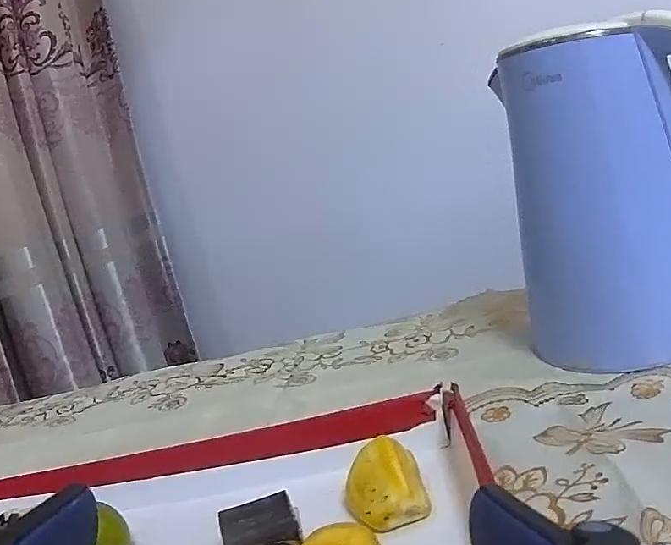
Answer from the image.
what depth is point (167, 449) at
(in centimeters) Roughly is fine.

36 cm from the camera.

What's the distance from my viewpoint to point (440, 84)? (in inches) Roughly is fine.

44 in or so.

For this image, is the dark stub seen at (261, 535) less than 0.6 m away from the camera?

Yes

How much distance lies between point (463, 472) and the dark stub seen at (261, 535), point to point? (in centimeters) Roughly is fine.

That's roughly 10 cm.

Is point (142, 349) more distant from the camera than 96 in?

No

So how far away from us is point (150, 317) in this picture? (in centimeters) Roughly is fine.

128 cm, roughly.

